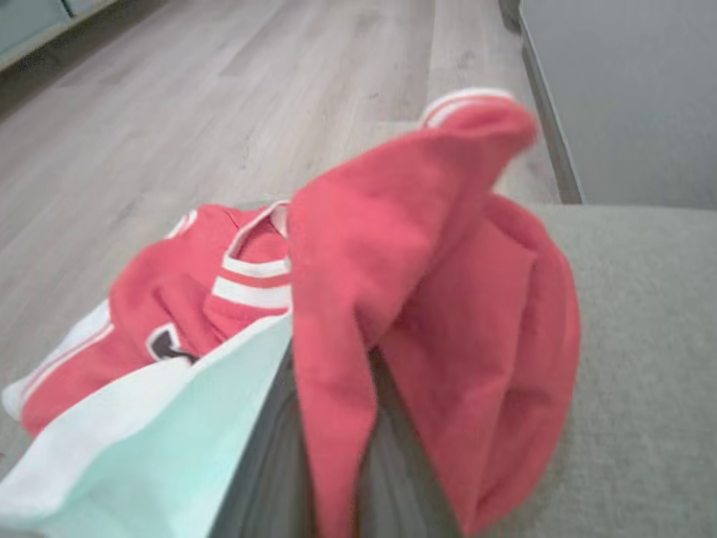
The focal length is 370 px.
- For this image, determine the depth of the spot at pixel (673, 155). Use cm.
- 37.6cm
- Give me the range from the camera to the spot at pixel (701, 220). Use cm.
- 19.6cm
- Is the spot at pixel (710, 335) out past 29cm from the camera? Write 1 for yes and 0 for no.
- 0
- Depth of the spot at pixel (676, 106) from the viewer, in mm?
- 383mm
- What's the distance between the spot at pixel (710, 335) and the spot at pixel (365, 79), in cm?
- 116.0cm
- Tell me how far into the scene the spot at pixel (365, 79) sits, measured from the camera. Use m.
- 1.130m
